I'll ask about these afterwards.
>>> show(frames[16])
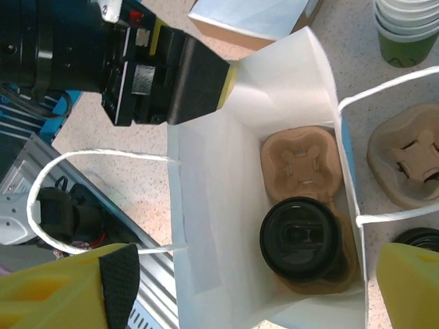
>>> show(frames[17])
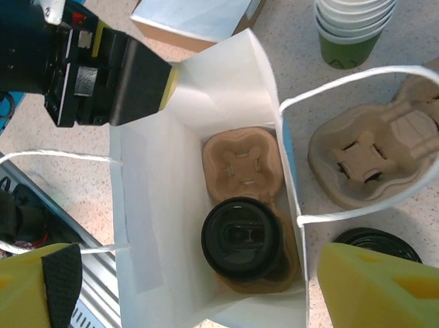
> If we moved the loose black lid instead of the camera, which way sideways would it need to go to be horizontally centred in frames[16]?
left
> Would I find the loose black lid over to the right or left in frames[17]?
right
